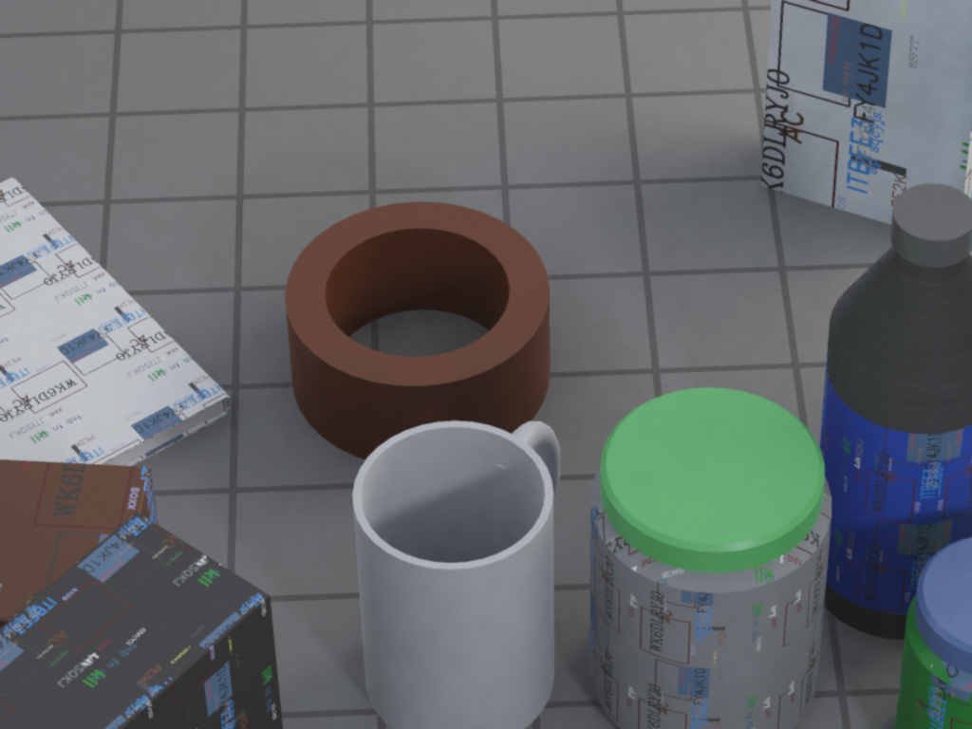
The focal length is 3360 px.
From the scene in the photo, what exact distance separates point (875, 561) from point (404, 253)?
0.26 metres

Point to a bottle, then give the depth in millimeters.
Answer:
(900,412), 1221 millimeters

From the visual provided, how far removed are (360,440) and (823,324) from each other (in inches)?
8.24

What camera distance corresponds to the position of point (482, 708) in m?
1.26

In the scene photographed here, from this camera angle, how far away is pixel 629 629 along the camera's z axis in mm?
1229

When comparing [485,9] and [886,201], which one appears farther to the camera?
[485,9]

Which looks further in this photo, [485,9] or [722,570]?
[485,9]

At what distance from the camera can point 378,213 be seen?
55.75 inches

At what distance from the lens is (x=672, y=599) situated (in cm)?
120.3

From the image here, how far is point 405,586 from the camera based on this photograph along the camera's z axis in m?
1.22

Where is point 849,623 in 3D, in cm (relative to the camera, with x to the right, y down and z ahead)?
(14.2, 10.1, 131.4)

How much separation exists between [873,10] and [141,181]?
0.34 m

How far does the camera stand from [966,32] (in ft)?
4.54

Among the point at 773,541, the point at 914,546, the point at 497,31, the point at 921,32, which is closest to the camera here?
the point at 773,541

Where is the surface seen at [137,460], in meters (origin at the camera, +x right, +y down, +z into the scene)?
(-0.143, 0.040, 1.383)

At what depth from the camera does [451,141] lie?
1.52 m

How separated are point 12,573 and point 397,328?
24.6cm

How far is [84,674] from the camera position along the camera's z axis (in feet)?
3.60
